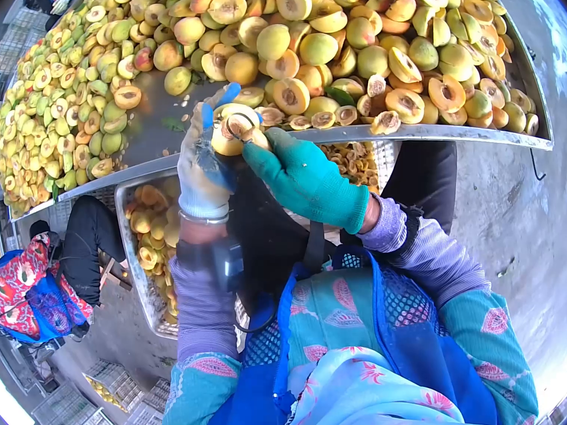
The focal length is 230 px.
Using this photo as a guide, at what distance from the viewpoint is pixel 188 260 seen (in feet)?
0.869

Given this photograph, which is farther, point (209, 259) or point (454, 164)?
point (454, 164)

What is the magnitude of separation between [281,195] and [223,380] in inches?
8.27

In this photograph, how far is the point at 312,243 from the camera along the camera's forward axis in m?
0.392

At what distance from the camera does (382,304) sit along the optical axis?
18.8 cm

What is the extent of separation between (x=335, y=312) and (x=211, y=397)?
0.160 metres

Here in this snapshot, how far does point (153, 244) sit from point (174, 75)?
0.459 m

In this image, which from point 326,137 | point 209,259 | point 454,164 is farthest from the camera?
point 454,164

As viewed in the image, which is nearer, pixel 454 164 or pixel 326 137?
pixel 326 137

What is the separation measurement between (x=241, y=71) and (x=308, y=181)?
243 millimetres

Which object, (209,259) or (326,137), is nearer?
(209,259)

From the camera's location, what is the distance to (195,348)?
0.248m

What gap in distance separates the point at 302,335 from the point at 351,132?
257 millimetres

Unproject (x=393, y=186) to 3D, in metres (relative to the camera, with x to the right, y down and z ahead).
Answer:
(0.223, -0.053, 0.426)

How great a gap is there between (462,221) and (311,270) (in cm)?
73.5

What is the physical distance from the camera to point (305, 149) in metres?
0.217

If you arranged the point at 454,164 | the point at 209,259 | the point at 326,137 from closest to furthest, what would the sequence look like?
the point at 209,259, the point at 326,137, the point at 454,164

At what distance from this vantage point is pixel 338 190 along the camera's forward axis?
211 mm

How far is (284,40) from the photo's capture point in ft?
0.831

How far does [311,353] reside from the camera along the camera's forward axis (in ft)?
0.628

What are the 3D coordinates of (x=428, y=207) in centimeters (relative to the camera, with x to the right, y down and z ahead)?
(27.2, -1.0, 36.7)

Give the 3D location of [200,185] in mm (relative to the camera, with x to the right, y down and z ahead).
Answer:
(-83, -27, 220)

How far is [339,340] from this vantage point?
7.67 inches
